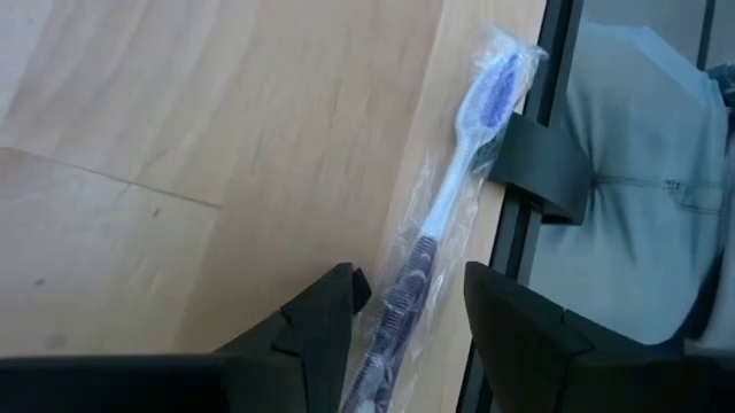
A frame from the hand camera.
- pixel column 298, row 150 observed depth: 0.10 metres
- the purple-and-white toothbrush located at column 459, row 149 depth value: 0.12 metres
- nearest to cam (the black bracket located at column 541, row 172|pixel column 37, row 353): Pixel column 37, row 353
- the black frame rail located at column 512, row 230 observed depth: 0.13 metres
- Euclidean distance the black bracket located at column 541, row 172 to the purple-and-white toothbrush located at column 459, row 149: 0.03 metres
- camera depth of pixel column 47, row 382: 0.04 metres
